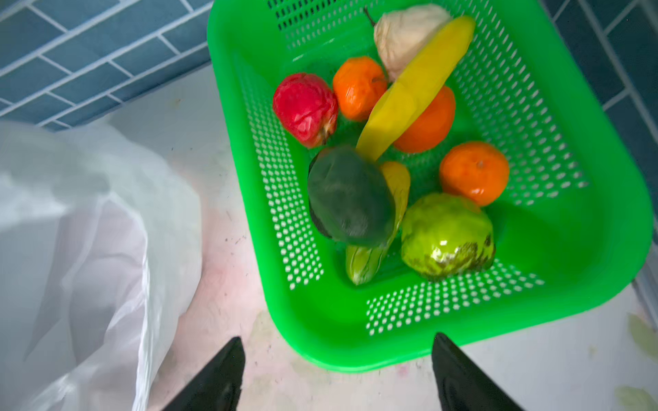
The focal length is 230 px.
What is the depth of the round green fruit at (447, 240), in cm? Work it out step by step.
True span: about 6.6 cm
Opposite edges: (446, 193), (448, 275)
Span in pixels = sqrt((448 - 446)^2 + (275 - 193)^2) = 82 px
Depth = focal length * true span / span in pixels = 230 * 6.6 / 82 = 18.5 cm
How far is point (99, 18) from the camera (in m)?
0.301
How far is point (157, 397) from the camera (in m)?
0.300
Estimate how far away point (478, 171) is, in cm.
21.4
